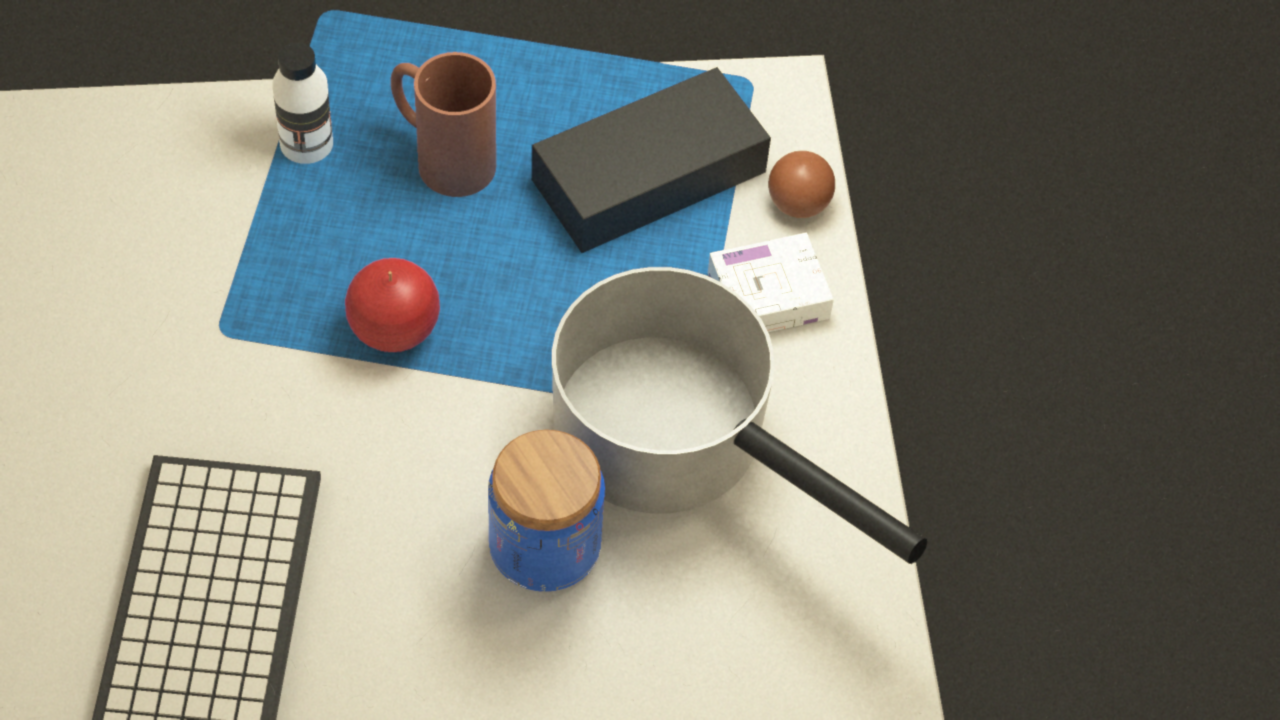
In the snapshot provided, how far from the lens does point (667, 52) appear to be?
2884mm

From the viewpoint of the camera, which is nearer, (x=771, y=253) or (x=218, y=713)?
(x=218, y=713)

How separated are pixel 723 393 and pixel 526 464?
22.8cm

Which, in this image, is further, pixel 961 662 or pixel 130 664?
pixel 961 662

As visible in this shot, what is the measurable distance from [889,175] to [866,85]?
14.1 cm

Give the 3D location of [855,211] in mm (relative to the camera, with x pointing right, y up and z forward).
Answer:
(257, 177, 2763)

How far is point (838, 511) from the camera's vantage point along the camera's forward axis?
1.69 metres

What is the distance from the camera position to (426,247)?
192.6cm

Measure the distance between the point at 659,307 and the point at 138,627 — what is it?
18.71 inches

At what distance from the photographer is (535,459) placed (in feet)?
5.56

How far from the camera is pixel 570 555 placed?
1.71 m

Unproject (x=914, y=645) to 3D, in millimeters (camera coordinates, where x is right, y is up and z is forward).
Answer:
(207, -216, 1748)

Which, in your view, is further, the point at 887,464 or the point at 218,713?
the point at 887,464

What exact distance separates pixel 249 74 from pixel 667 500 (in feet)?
4.11

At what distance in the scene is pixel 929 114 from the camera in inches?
112.20

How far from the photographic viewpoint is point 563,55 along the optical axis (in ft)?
6.71

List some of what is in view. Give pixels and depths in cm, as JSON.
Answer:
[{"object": "box", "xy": [776, 280], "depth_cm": 188.9}, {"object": "jar", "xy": [545, 510], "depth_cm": 167.3}]

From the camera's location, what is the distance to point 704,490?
178.2 centimetres
